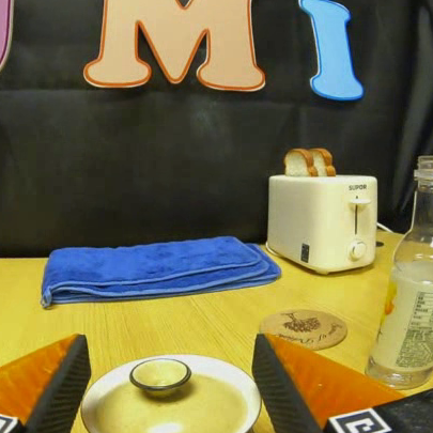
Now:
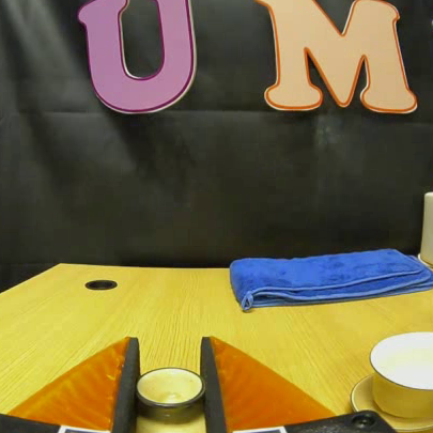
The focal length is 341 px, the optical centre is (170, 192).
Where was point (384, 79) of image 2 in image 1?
[227, 55]
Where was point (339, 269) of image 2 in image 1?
[163, 260]
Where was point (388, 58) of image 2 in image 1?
[236, 33]
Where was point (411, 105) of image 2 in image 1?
[257, 82]
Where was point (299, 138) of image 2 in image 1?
[126, 117]
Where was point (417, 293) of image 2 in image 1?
[247, 289]
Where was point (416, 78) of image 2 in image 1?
[268, 55]
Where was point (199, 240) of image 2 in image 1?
[19, 228]
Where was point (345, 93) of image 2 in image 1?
[179, 69]
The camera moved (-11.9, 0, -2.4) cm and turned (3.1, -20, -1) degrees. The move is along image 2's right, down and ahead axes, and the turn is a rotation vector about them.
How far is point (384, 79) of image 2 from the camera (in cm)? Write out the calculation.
In image 1: (227, 55)
Lens distortion: too large to triangulate
Depth by eye ≈ 56.3 cm
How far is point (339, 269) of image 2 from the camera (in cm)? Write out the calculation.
In image 1: (163, 260)
Lens distortion: too large to triangulate
Depth by eye ≈ 52.0 cm
